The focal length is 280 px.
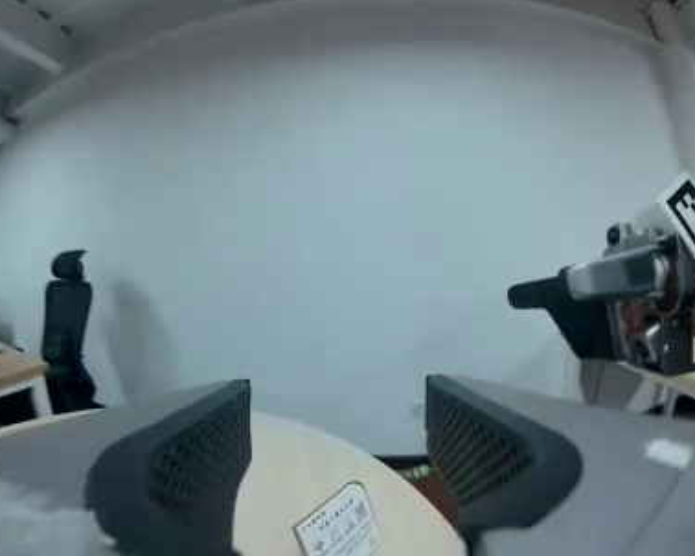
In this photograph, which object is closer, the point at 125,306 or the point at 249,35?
the point at 249,35

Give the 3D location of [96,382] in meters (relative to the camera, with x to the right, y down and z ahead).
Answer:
(-1.758, 0.804, 1.529)

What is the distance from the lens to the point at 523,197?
1176 millimetres

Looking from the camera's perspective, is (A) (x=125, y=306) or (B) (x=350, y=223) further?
(A) (x=125, y=306)

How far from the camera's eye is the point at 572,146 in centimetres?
111.2

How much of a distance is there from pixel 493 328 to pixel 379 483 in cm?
103.1

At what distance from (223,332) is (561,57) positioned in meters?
2.420

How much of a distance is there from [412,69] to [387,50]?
17.3cm

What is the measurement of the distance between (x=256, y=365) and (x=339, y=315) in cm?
51.7

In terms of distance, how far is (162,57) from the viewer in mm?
1230

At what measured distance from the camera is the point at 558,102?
1.092m

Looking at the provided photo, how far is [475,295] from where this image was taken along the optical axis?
1.247m

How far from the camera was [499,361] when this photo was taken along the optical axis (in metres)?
1.257

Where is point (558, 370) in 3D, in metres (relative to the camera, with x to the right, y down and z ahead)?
(1.061, 0.496, 1.220)

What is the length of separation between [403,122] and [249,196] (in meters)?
0.848

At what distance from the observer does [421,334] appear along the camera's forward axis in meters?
1.291

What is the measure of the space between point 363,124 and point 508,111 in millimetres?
746

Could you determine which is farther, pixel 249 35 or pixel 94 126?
pixel 94 126

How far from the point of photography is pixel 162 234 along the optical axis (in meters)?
1.364

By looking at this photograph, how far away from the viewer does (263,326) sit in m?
1.366

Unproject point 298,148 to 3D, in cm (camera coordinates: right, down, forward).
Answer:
(-23.7, -63.2, 124.8)
